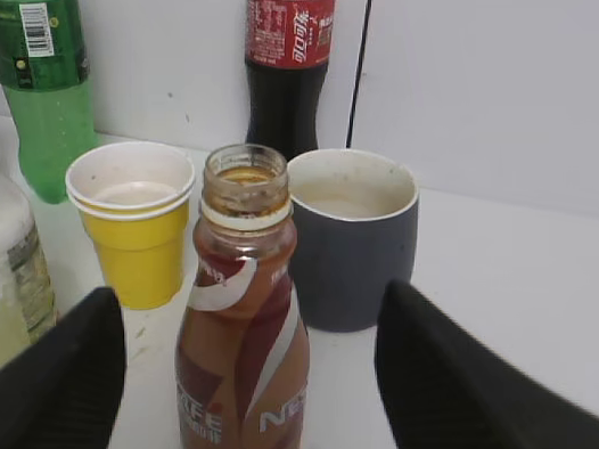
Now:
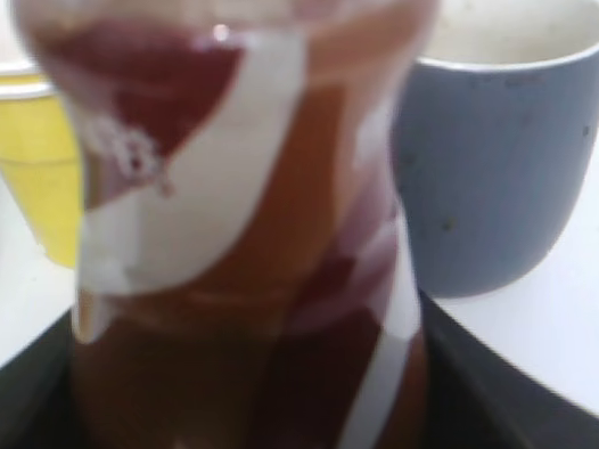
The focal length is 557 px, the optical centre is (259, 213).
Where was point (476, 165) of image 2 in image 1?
[347, 262]
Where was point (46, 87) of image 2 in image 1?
[138, 214]
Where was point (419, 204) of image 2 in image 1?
[322, 280]
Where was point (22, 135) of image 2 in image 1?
[120, 235]
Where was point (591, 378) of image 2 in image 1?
hidden
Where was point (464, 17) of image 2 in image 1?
[355, 178]
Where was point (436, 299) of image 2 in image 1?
[336, 332]
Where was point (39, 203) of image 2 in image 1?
[118, 270]
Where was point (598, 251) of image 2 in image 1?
hidden
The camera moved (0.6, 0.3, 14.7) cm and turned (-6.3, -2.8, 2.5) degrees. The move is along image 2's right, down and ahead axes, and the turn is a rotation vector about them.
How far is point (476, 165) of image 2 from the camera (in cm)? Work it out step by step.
Same point in image 1: (347, 262)
Lens distortion: small
Without the rotation = (347, 262) rotated by (6.3, 2.8, -2.5) degrees = (376, 196)
Shift in x = 376 - 476 = -100 px
Pixels from centre = 376 - 259 = 117 px
Depth = (focal length × move right - pixels from centre × move ahead) / shift = (557 × 0.6 - 117 × 14.7) / (-100) = (334.2 - 1719.9) / (-100) = -1385.7 / (-100) = 13.9 cm
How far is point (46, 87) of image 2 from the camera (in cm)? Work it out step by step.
Same point in image 1: (138, 214)
Lens distortion: small
Without the rotation = (138, 214) rotated by (6.3, 2.8, -2.5) degrees = (165, 157)
Shift in x = 165 - 46 = 119 px
Pixels from centre = 165 - 259 = -94 px
Depth = (focal length × move right - pixels from centre × move ahead) / shift = (557 × 0.6 - (-94) × 14.7) / 119 = (334.2 - (-1381.8)) / 119 = 1716 / 119 = 14.4 cm
